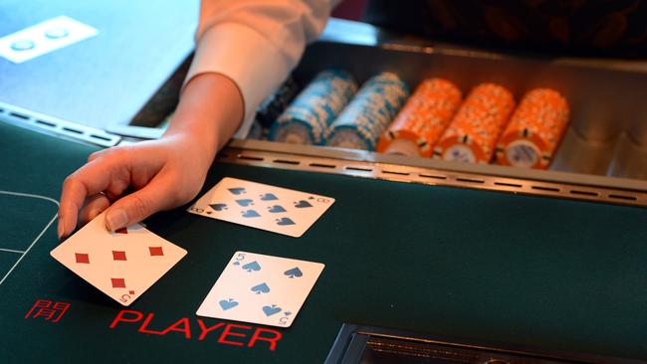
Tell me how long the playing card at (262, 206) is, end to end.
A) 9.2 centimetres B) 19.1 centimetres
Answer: A
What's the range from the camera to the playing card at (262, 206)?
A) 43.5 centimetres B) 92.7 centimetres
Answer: B
